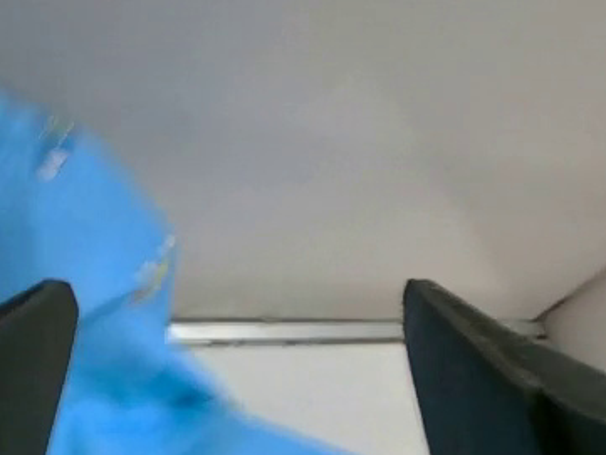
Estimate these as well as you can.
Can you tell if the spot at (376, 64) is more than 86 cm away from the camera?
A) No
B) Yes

A

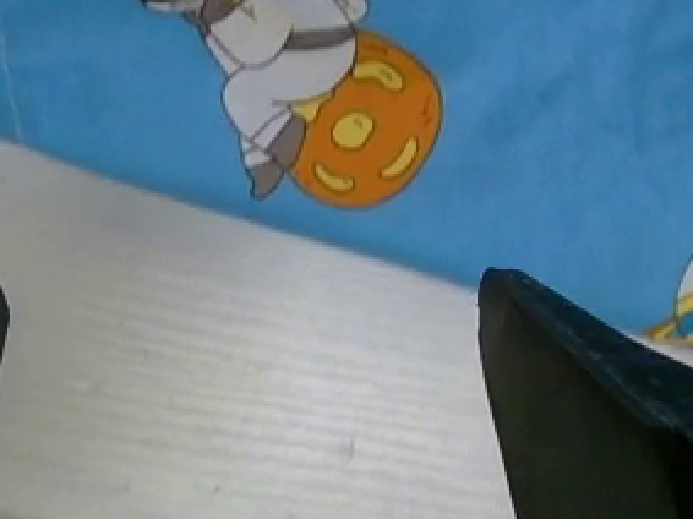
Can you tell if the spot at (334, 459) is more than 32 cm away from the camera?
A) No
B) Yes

A

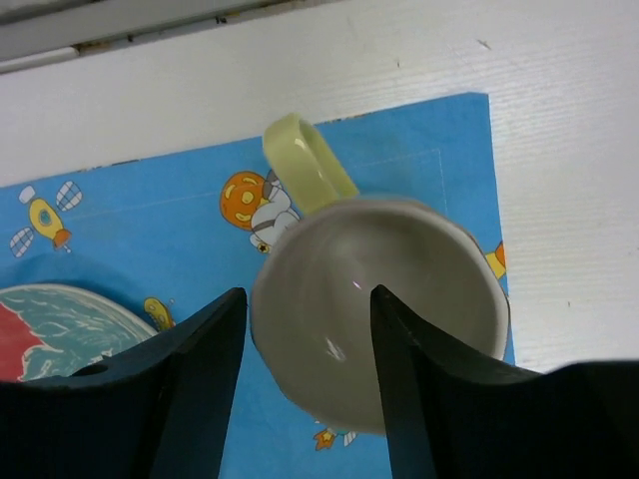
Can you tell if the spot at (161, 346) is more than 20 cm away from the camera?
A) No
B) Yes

A

